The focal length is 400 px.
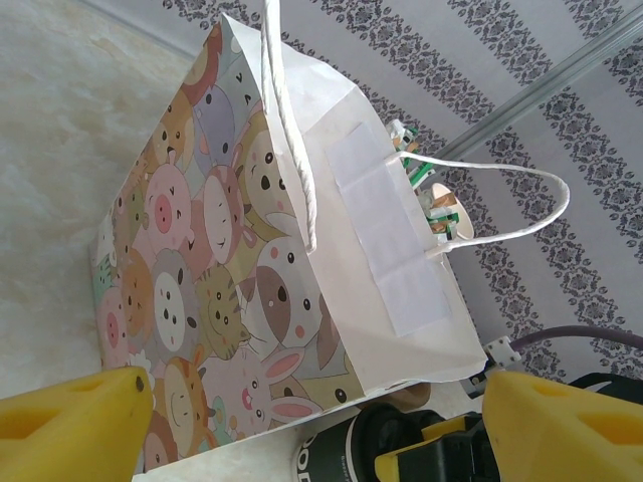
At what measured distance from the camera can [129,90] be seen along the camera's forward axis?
1.655 ft

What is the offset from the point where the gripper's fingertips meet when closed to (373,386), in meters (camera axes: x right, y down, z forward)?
(0.021, 0.019, 0.055)

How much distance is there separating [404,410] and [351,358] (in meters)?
0.346

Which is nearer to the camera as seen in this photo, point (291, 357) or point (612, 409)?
point (612, 409)

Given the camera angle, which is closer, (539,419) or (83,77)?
(539,419)

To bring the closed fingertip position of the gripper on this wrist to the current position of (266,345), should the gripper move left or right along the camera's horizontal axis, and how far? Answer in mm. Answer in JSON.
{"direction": "left", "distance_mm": 22}

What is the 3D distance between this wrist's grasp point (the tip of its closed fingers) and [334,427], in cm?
30.8

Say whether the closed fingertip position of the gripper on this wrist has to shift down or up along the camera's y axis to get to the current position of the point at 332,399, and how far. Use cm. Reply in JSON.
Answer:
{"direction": "down", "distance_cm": 2.5}

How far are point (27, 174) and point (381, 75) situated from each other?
25.01 inches

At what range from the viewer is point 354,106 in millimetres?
292

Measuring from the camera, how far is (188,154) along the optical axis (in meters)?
0.240

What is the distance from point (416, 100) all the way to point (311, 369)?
2.683ft

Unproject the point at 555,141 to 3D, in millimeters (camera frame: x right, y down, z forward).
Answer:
(518, -223, 843)

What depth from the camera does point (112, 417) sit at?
0.254ft

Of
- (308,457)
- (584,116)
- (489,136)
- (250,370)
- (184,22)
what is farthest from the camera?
(489,136)

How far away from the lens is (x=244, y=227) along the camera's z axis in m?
0.195

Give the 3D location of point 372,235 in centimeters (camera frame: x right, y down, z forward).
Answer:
(4.0, -0.6, 27.5)

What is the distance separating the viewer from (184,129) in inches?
9.60

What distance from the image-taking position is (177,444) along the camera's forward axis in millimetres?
237

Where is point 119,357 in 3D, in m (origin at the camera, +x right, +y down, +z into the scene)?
(-0.153, 0.089, 0.306)

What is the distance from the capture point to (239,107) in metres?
0.205

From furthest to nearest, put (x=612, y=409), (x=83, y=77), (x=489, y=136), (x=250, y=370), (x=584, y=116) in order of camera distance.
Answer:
(x=489, y=136), (x=584, y=116), (x=83, y=77), (x=250, y=370), (x=612, y=409)

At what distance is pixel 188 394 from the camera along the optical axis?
0.230 metres

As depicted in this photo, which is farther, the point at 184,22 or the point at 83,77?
the point at 184,22

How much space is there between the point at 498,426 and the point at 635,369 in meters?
0.803

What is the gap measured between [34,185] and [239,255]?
29.1cm

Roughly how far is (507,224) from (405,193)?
2.395 ft
